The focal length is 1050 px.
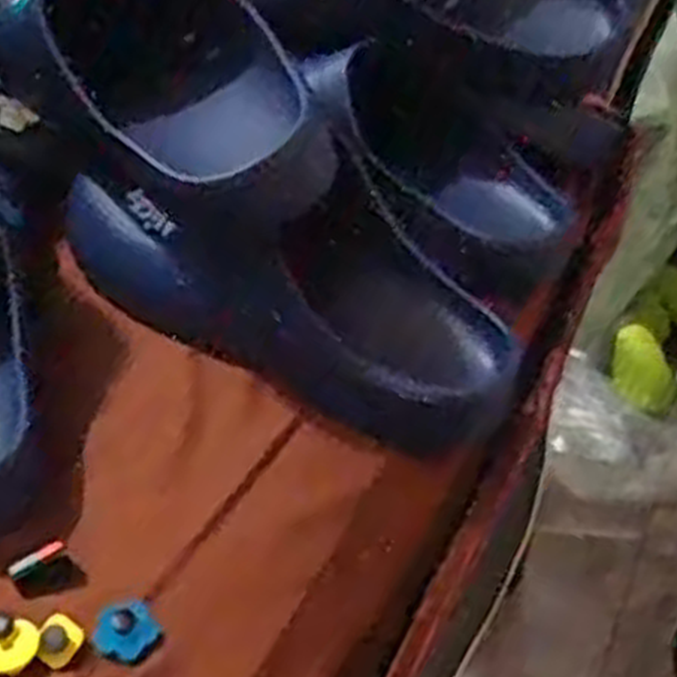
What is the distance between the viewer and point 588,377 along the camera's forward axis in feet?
4.710

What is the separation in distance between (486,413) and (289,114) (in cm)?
18.3

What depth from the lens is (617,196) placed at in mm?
713

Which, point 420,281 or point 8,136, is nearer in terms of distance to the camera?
point 420,281

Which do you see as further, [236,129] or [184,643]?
[236,129]

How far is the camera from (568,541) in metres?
1.284

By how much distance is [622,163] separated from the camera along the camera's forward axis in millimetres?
718

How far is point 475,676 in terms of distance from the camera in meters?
1.141

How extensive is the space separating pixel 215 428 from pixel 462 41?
0.299 metres

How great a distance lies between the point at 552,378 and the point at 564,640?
2.061ft

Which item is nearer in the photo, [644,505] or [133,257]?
[133,257]

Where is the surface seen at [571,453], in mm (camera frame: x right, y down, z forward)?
(301, 148, 1380)

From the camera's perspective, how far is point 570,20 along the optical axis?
641 mm

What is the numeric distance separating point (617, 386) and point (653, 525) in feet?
0.670

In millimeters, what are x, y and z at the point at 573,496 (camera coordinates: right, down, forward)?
(291, 196, 1330)

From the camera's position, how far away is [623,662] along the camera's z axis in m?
1.154

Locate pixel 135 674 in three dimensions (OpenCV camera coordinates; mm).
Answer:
(-83, 136, 432)

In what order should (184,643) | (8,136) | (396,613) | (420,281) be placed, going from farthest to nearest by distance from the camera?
(8,136) > (420,281) > (396,613) > (184,643)

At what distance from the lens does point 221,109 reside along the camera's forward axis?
21.53 inches

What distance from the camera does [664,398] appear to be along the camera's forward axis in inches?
55.88

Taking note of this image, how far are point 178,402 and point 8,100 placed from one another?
0.243 meters

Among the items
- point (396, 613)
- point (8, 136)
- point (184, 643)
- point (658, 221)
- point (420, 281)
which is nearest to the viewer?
point (184, 643)

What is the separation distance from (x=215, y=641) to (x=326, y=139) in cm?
25.2
